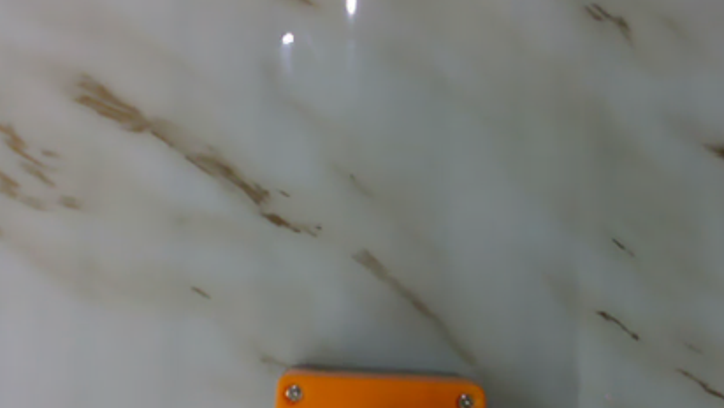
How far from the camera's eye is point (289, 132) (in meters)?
0.36

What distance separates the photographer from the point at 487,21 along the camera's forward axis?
36.7 centimetres

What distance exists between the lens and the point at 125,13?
0.36m

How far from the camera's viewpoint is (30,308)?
1.125ft

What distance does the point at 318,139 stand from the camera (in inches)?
14.07

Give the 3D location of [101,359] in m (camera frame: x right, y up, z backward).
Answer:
(-0.110, -0.066, -0.341)

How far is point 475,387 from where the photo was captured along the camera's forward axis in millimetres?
288

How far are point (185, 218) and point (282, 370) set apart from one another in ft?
0.26

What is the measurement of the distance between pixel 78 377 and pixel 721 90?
31.5 cm

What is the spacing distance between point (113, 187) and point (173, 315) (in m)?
0.06

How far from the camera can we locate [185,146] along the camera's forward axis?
1.164ft

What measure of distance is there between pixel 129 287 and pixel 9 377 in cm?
6.0

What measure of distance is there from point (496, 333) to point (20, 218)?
0.21 metres

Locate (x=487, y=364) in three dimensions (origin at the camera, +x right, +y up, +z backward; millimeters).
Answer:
(55, -71, -346)

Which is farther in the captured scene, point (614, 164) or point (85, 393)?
point (614, 164)

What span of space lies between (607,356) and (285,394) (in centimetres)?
15.0

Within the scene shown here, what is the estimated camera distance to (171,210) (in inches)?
13.81

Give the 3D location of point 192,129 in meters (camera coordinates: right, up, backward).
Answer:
(-0.075, 0.033, -0.356)

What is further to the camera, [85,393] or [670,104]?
[670,104]

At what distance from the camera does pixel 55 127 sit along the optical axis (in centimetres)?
35.4
